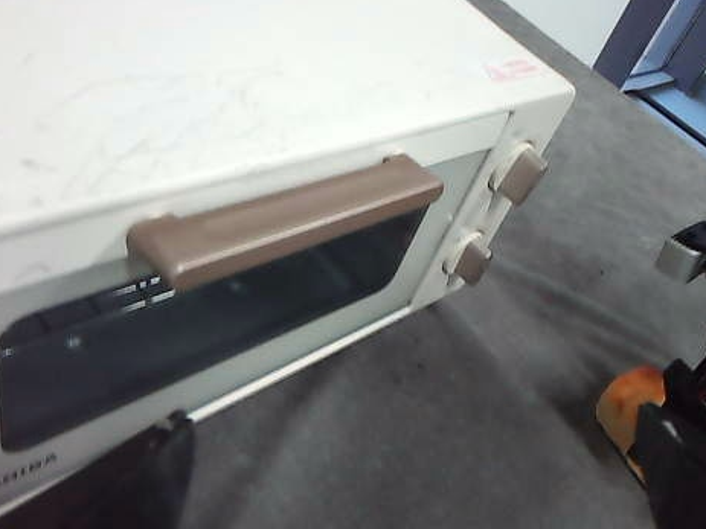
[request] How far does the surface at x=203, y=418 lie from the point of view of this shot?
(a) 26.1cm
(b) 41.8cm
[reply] (b) 41.8cm
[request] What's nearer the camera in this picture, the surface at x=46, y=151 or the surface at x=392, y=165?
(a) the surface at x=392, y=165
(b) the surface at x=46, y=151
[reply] (b) the surface at x=46, y=151
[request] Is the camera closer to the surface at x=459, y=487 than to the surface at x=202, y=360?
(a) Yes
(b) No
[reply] (b) No
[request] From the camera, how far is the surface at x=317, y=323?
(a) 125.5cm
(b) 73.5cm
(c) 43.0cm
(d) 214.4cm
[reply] (c) 43.0cm
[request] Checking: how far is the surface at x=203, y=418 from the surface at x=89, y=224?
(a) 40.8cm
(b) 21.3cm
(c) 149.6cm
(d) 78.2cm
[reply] (b) 21.3cm
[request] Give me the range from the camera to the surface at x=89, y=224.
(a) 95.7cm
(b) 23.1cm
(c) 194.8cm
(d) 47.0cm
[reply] (b) 23.1cm
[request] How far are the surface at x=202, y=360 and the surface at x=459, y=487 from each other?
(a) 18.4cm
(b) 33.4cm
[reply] (a) 18.4cm
